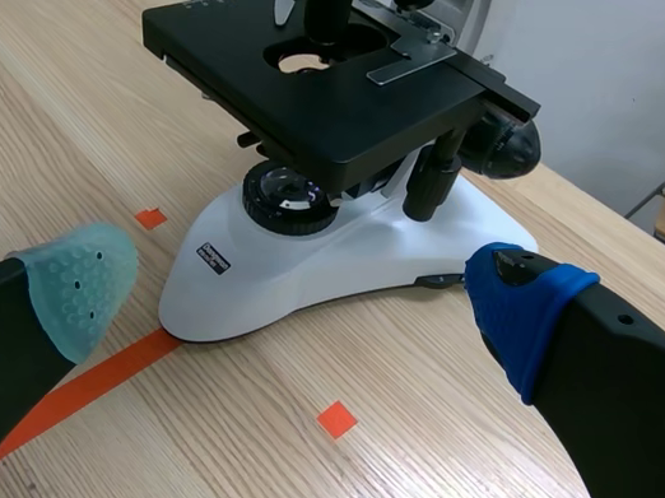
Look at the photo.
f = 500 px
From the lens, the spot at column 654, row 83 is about 115.8 centimetres away.
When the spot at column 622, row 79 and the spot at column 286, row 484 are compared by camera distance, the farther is the spot at column 622, row 79.
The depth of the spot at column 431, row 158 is 29.3 centimetres.
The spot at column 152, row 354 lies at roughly 31.9 centimetres from the camera.
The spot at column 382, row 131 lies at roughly 21.2 centimetres from the camera.
